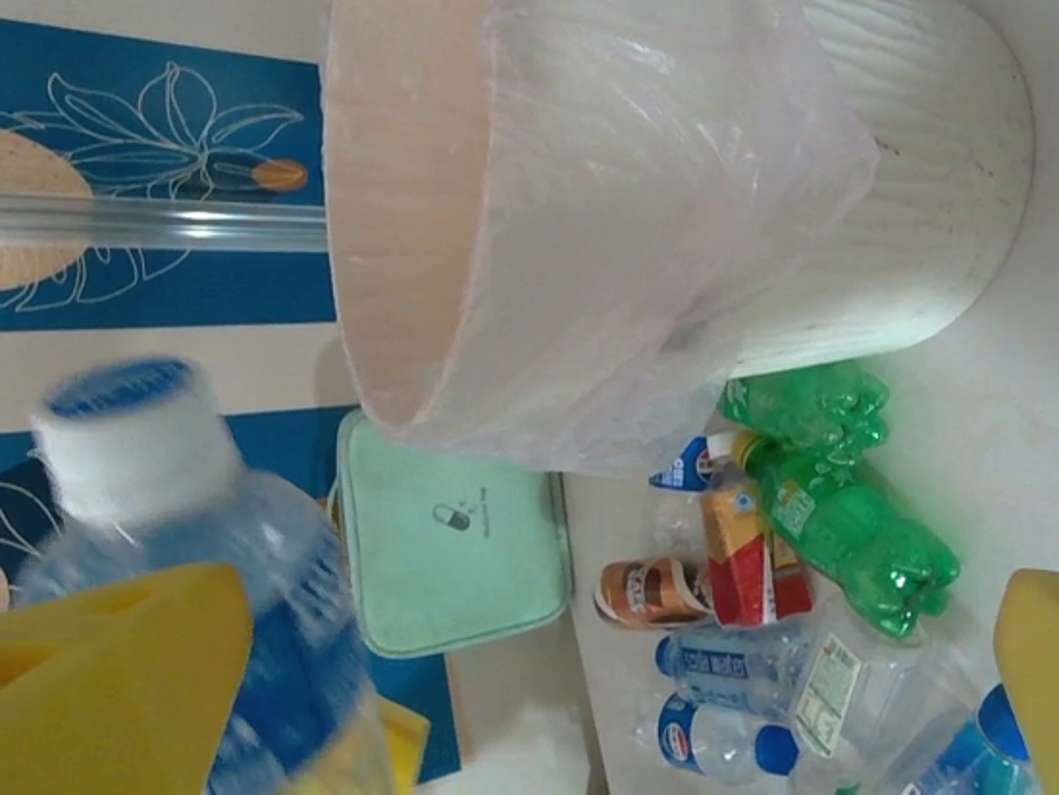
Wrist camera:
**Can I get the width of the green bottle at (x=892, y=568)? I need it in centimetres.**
5.9 centimetres

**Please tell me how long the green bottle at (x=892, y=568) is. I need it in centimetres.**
15.9 centimetres

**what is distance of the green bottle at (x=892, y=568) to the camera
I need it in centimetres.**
40.4 centimetres

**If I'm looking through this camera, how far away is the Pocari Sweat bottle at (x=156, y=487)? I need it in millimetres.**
146 millimetres

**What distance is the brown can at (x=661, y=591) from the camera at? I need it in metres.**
0.595 metres

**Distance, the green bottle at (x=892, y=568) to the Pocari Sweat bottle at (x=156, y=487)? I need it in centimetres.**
36.4 centimetres

